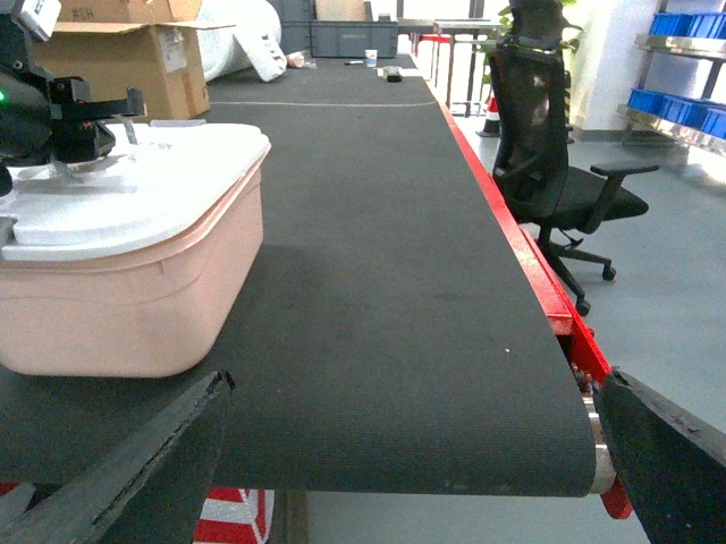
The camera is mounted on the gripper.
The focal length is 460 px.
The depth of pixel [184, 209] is 33.1 cm.
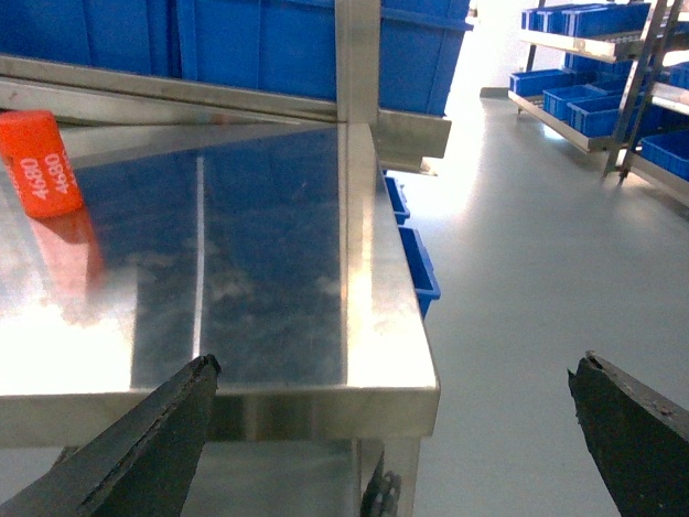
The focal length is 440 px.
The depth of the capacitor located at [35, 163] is 37.9 cm.
